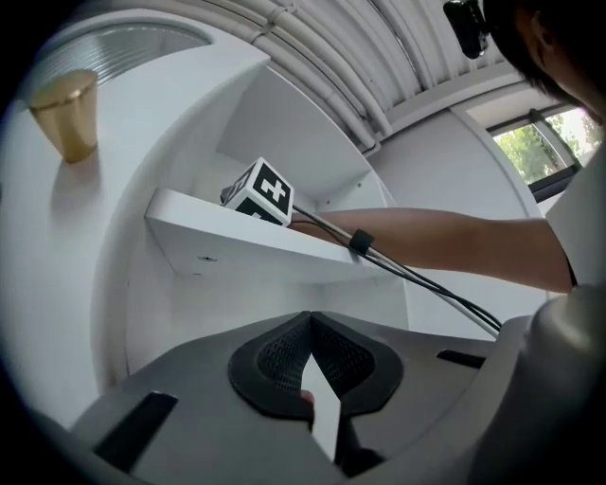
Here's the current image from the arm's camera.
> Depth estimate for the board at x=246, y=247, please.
8.0 cm
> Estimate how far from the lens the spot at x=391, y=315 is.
28.0 cm
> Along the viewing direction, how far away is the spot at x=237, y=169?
33.4 cm
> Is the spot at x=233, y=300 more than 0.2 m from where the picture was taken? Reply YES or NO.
YES
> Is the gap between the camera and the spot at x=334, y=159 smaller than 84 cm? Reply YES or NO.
YES
